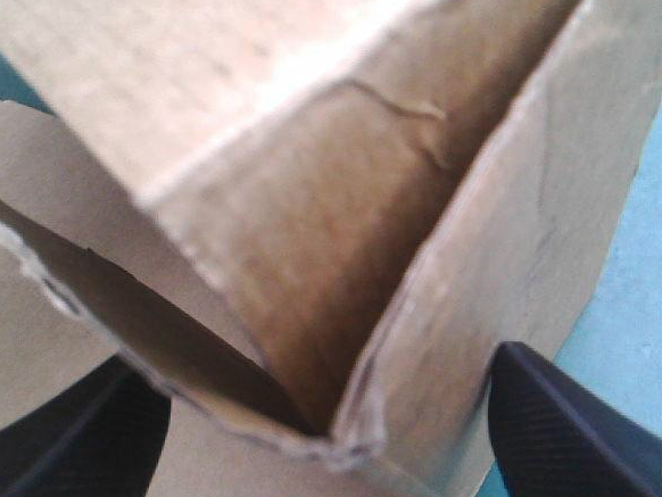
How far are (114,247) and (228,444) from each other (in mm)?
125

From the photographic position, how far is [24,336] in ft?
0.963

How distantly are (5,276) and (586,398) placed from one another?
12.28 inches

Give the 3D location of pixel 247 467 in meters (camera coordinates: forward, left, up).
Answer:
(0.238, 0.035, -0.091)

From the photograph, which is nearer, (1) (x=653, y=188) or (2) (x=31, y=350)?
(1) (x=653, y=188)

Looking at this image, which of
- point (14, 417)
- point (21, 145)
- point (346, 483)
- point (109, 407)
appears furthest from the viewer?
point (21, 145)

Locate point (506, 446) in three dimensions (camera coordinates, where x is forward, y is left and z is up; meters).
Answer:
(0.113, -0.034, -0.039)

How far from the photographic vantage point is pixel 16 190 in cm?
33.7

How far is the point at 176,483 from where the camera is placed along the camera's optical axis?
243 mm

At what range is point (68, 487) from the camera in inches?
3.09

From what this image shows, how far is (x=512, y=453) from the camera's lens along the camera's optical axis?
11.0 centimetres

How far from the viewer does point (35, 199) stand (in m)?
0.329

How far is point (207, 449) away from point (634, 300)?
185 millimetres

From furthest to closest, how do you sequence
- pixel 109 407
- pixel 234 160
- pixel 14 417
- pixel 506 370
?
pixel 14 417, pixel 506 370, pixel 109 407, pixel 234 160

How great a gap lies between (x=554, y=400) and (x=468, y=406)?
0.035 metres

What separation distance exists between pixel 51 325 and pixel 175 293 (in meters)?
0.070

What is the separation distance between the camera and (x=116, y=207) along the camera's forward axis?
0.311 metres

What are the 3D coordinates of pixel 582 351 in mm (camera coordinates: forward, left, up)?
(222, -97, -40)

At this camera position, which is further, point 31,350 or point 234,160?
point 31,350

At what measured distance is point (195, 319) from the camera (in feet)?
0.880

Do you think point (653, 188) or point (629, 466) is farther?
point (653, 188)

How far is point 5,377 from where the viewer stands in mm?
287

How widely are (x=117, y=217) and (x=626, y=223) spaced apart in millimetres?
250
